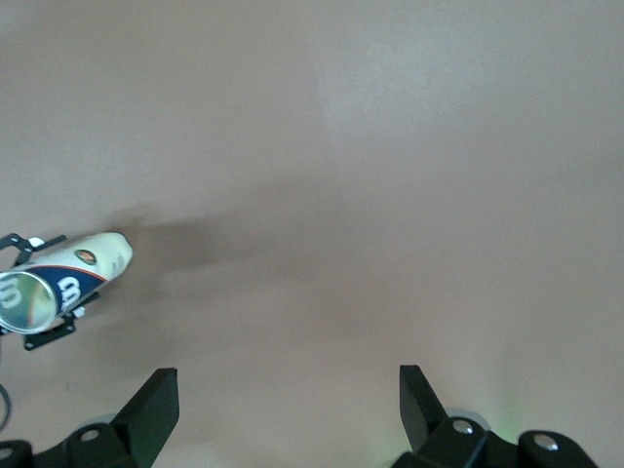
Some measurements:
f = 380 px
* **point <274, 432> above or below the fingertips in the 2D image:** below
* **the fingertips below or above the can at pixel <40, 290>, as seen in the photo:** below
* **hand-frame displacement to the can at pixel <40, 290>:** left by 289 mm, down by 29 mm and forward by 249 mm
